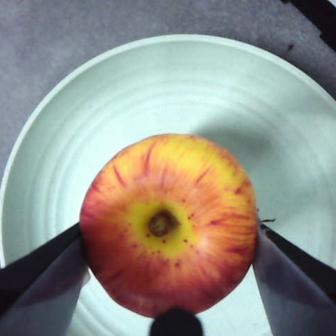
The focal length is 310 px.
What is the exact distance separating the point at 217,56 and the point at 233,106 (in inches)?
1.16

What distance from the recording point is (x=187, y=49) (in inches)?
6.48

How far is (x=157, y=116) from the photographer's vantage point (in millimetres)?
189

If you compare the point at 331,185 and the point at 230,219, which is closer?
the point at 230,219

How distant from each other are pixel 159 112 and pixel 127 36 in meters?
0.051

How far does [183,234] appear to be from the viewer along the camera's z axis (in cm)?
10.9

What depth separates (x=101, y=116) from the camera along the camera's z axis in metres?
0.191

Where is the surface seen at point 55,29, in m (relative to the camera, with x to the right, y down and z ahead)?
(-0.071, -0.088, 0.202)

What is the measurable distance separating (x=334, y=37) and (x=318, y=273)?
132mm

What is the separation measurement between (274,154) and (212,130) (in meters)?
0.038

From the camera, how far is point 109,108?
0.189 meters

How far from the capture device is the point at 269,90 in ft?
0.534

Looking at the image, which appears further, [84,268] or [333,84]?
[333,84]

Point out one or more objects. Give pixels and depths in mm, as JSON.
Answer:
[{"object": "plate", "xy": [292, 119], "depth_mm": 164}, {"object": "apple", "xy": [169, 224], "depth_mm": 111}]

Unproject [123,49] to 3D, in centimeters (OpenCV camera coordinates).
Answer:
(-2.3, -6.2, 16.5)

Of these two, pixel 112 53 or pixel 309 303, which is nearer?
pixel 309 303

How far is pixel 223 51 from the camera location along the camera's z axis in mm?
160

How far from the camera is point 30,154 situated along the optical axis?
188mm
